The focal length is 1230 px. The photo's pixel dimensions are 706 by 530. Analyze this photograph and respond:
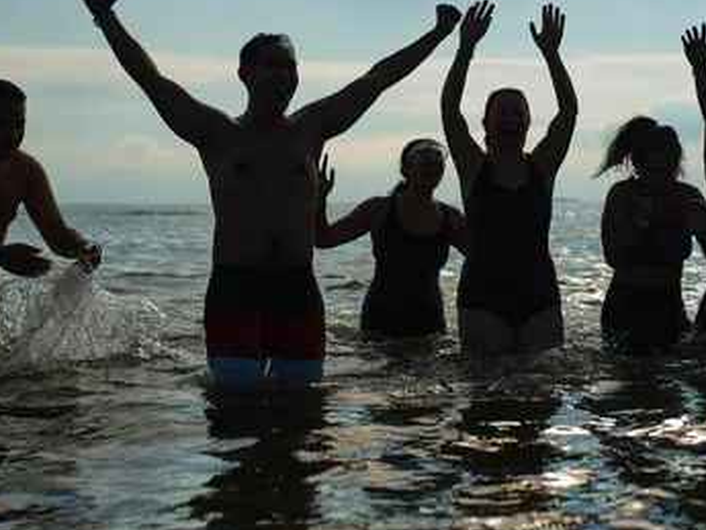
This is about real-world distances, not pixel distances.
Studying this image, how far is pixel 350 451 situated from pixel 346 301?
1035cm

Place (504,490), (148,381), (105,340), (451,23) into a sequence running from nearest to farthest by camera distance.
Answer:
(504,490)
(451,23)
(148,381)
(105,340)

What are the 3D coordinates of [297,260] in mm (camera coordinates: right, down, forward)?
(-309, -27, 7157)

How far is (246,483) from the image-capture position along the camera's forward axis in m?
5.50

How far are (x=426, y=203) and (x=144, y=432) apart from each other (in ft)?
13.6

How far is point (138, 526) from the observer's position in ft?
16.0

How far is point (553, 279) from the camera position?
8.66 m

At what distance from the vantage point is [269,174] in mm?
7046

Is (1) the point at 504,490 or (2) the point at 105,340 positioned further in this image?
(2) the point at 105,340

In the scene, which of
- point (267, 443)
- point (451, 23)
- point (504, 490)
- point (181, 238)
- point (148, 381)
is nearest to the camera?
point (504, 490)

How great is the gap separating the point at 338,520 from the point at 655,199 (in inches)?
189

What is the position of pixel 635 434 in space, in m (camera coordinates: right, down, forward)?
(1.45, 0.88, 6.30)

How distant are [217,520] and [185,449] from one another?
4.75 feet

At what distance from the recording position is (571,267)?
23761mm

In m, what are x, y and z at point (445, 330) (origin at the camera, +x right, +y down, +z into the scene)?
(0.81, 0.57, 10.83)

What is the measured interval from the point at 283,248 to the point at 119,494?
206 centimetres

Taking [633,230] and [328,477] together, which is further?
[633,230]

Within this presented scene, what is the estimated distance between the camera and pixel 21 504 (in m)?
5.30

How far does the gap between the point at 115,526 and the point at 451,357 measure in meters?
4.68

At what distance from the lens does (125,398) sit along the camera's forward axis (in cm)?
816

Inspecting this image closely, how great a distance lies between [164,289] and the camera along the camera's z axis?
18.6 m

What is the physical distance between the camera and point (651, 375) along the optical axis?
8274mm

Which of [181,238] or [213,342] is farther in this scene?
[181,238]
